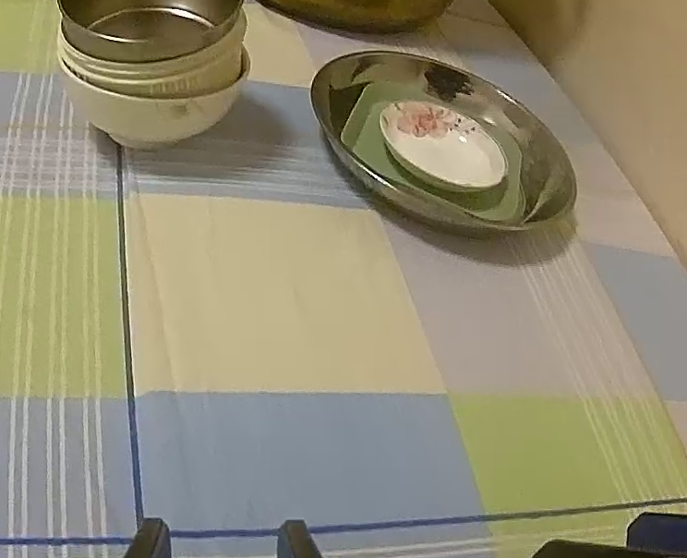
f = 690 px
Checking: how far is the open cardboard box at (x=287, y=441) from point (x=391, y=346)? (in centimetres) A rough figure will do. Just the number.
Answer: not in view
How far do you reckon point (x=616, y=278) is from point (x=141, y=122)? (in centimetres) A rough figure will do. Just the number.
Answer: 37
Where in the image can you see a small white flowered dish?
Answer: (x=445, y=145)
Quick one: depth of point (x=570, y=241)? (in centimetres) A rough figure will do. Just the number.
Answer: 52
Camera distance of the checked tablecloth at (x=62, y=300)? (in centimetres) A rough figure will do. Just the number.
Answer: 35
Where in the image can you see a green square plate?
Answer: (x=362, y=125)
